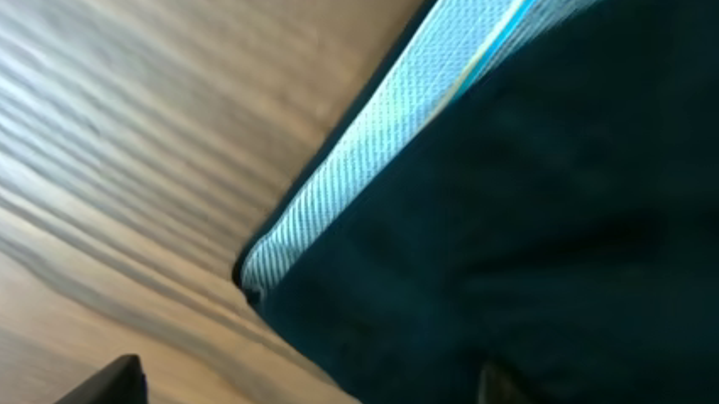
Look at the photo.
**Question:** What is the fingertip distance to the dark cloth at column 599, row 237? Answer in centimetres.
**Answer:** ~12.2 cm

